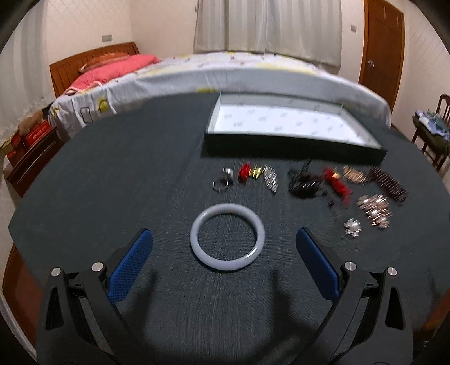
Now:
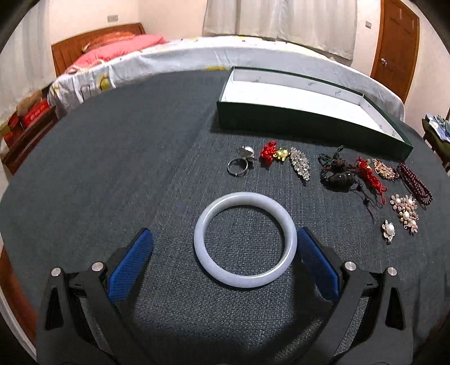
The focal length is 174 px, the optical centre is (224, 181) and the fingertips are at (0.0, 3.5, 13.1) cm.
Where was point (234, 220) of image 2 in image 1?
[218, 224]
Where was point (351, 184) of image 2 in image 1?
[315, 191]
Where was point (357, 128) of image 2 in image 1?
[328, 143]
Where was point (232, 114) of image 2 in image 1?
[217, 141]
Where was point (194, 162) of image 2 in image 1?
[188, 182]
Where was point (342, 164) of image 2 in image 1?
[308, 176]
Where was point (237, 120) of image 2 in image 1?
[221, 146]
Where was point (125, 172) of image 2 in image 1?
[133, 191]
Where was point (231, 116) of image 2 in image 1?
[216, 143]
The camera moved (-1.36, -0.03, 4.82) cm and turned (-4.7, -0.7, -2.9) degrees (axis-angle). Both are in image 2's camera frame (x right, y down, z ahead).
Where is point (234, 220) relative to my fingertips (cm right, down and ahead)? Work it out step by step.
Same point in image 1: (218, 224)
Lens distortion: small
With the camera's turn undone = (218, 224) rotated by (4.7, 0.7, 2.9) degrees = (218, 209)
Disparity in x = 218 − 234 = -16 px
Pixels from centre = 218 − 224 = -6 px
Depth = (focal length × move right − pixels from centre × move ahead) ÷ disparity = (174 × (-1.36) − (-6) × 4.82) ÷ (-16) = (-236.64 − (-28.92)) ÷ (-16) = -207.72 ÷ (-16) = 13.0 cm
Right of the camera = (x − centre x) × depth ÷ focal length = (234 − 224) × 13.0 ÷ 174 = 0.7 cm
Down from the camera = (y − centre y) × depth ÷ focal length = (220 − 181) × 13.0 ÷ 174 = 2.9 cm
From the fingertips = (right, down, depth) − fingertips = (0.7, 2.9, 13.0) − (0.0, 3.5, 13.1) = (0.7, -0.6, -0.1) cm
Would the fingertips close on that exact spot? yes
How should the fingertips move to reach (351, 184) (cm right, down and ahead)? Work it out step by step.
Same point in image 1: (315, 191)
Lens distortion: too large to triangulate
Depth ≈ 13.6 cm
Right of the camera ≈ 12.3 cm
Down from the camera ≈ 0.2 cm
From the fingertips = (right, down, depth) − fingertips = (12.3, 0.2, 13.6) − (0.0, 3.5, 13.1) = (12.3, -3.3, 0.5) cm
Would the fingertips close on that exact spot? no
